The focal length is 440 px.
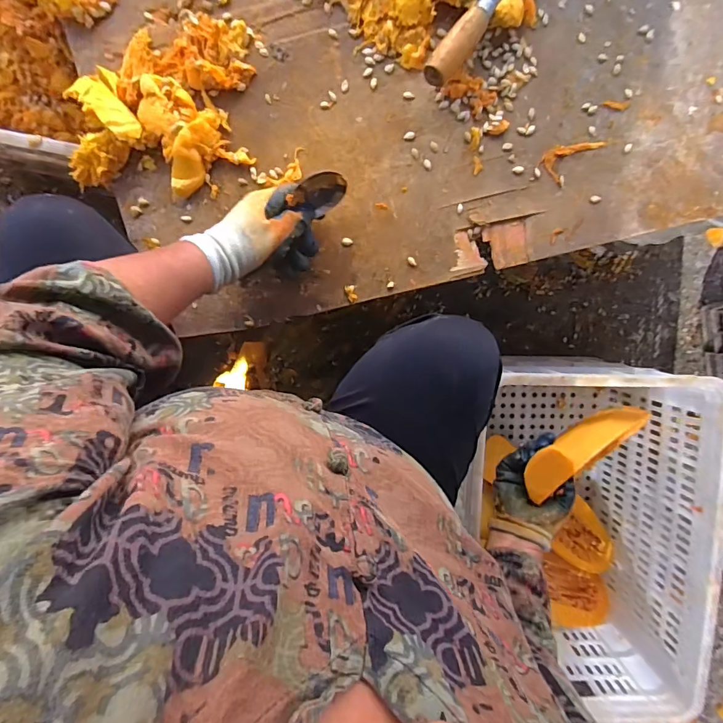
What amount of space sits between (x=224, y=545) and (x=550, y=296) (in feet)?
2.697

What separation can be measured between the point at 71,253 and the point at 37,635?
0.386 meters

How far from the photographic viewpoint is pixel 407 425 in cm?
42.5

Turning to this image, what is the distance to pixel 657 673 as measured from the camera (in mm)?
725

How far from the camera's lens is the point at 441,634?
0.727 ft

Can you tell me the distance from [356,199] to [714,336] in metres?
0.767

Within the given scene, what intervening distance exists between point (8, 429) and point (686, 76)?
2.402ft

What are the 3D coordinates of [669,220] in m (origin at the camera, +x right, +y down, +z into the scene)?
(0.380, -0.174, 0.545)

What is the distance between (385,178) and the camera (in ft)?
1.724

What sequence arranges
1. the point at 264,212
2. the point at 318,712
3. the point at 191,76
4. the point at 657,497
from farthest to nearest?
the point at 657,497
the point at 191,76
the point at 264,212
the point at 318,712

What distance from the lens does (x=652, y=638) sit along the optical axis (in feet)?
2.420

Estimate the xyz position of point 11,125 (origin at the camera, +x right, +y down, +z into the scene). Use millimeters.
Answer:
(-497, -334, 627)

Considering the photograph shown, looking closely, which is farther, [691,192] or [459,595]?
[691,192]

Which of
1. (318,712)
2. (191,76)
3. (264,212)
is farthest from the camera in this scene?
(191,76)

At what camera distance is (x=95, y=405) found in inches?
9.80

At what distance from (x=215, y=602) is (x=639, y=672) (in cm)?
85.1

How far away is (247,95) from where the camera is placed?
0.508 metres

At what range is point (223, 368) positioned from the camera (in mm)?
842

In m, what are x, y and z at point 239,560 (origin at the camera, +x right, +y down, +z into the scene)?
(-0.054, 0.088, 0.197)

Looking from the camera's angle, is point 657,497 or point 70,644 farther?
point 657,497

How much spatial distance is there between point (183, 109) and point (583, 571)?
998 mm

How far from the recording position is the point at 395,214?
0.529 m
